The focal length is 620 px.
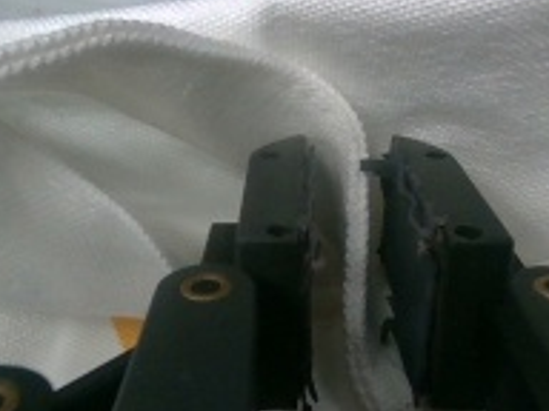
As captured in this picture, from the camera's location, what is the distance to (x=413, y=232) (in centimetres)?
7.8

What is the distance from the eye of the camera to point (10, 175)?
0.10 m

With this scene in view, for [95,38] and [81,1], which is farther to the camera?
[81,1]

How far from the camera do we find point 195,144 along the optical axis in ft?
0.35

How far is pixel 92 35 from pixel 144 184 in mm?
46

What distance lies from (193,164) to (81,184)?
0.064 feet

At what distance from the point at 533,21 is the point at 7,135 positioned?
0.273 feet

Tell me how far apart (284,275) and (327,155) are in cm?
2.8

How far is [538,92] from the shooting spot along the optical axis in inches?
3.68

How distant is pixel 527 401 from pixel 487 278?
1.3 centimetres

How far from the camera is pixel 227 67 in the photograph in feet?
0.28

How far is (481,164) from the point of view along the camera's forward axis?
10.6cm

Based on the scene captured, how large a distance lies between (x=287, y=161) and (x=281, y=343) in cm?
2.5

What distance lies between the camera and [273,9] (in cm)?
8.4

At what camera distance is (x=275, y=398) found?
78mm

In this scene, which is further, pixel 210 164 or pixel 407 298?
pixel 210 164

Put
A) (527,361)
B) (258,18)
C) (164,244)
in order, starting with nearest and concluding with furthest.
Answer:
(527,361) < (258,18) < (164,244)

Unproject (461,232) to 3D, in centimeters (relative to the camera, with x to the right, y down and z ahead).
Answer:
(2.1, 0.3, 7.1)

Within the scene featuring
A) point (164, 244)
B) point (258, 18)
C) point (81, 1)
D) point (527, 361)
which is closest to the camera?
point (527, 361)

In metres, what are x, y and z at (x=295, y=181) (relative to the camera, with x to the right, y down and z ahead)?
(0.003, -0.003, 0.081)

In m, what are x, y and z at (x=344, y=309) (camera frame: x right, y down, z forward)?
(0.010, 0.015, 0.092)

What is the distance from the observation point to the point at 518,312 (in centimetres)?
6.4

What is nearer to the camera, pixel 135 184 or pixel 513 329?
pixel 513 329
